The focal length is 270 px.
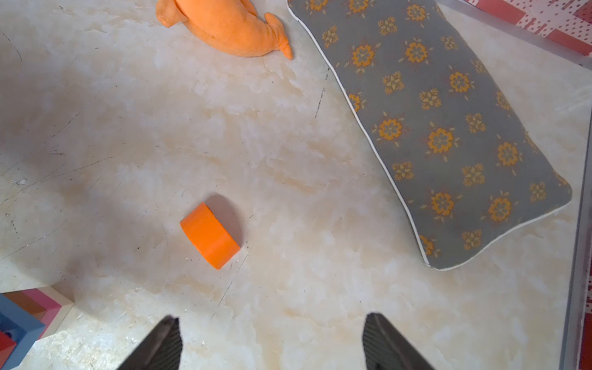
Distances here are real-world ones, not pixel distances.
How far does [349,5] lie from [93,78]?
0.324 meters

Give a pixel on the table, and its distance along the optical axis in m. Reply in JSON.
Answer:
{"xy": [129, 112], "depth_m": 0.313}

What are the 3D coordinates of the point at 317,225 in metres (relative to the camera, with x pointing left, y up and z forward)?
(-0.023, -0.043, 0.319)

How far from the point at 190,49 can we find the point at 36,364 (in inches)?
14.23

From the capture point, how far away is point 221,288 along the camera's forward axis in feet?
0.939

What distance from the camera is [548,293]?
0.344 metres

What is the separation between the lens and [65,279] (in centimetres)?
26.1

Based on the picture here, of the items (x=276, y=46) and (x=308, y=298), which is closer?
(x=308, y=298)

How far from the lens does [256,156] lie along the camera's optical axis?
32.6cm

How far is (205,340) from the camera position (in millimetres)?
272

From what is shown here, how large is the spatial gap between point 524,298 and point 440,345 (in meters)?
0.114

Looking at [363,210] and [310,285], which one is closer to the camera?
[310,285]

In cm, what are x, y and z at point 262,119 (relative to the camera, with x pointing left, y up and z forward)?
(4.3, 7.6, 33.9)

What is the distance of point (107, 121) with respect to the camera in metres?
0.306

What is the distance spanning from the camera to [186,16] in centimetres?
30.3

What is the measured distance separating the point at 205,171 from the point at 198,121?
0.196 ft

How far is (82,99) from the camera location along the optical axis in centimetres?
30.7
